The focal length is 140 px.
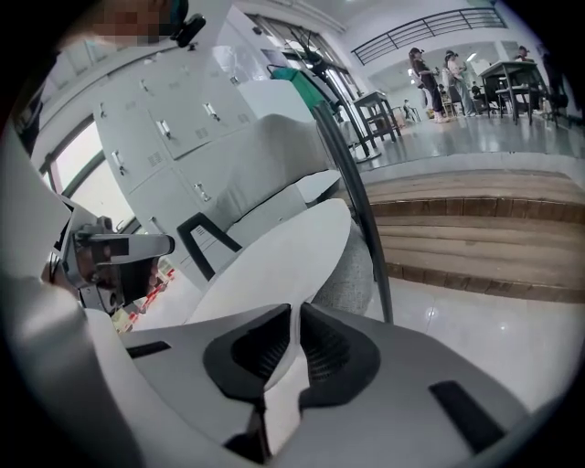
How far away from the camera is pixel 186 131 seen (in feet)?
1.81

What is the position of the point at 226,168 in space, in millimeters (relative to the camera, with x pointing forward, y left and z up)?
(721, 401, 383)

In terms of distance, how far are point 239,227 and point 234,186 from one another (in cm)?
33.2

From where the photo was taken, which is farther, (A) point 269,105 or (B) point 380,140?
(B) point 380,140

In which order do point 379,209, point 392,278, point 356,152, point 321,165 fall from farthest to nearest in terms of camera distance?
point 356,152 > point 379,209 > point 392,278 > point 321,165

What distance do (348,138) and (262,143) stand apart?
2038 mm

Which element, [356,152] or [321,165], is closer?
[321,165]

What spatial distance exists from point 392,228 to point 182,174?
3.780 ft

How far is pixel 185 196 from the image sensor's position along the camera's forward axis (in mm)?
608

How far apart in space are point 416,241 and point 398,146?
53.20 inches

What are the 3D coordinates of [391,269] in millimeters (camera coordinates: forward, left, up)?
(520, -422, -155)

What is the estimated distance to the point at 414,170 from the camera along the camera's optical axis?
717 mm

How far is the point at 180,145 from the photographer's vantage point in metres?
0.55

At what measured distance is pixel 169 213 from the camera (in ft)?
1.86

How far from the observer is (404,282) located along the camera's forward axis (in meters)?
0.49

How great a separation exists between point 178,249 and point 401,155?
1686mm

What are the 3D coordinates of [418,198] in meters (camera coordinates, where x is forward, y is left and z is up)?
(0.550, -0.624, 0.176)

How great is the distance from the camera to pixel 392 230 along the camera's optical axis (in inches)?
24.80

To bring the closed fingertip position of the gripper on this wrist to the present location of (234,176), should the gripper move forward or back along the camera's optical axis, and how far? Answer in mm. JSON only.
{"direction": "forward", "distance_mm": 402}

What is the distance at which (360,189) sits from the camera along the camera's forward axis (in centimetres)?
16.7

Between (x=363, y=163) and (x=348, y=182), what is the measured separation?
143.8cm

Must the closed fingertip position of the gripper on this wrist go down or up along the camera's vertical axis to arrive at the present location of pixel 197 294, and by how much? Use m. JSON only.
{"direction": "down", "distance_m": 0.326}

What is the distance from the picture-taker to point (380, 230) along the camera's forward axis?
2.229 feet

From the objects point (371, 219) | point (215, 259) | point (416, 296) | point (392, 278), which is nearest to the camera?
point (371, 219)

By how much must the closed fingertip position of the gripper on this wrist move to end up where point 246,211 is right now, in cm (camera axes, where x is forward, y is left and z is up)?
(43.3, 18.8, 14.3)

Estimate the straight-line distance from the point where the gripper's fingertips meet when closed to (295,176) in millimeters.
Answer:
427
